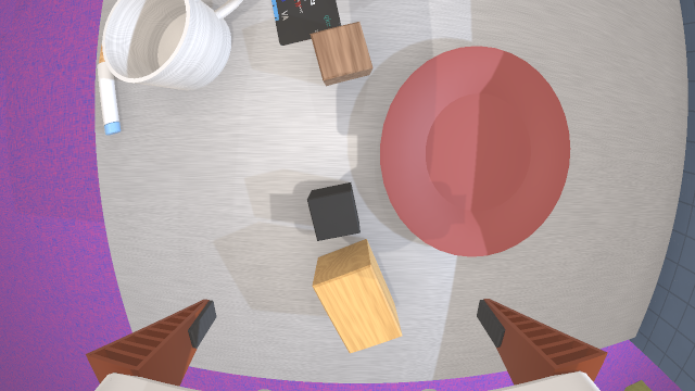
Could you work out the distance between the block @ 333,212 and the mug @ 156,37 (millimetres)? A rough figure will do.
226 mm
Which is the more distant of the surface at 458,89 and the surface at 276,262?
the surface at 276,262
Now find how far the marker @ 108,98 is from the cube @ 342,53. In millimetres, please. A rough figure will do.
228 mm
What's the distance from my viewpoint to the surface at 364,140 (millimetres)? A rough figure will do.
264 mm
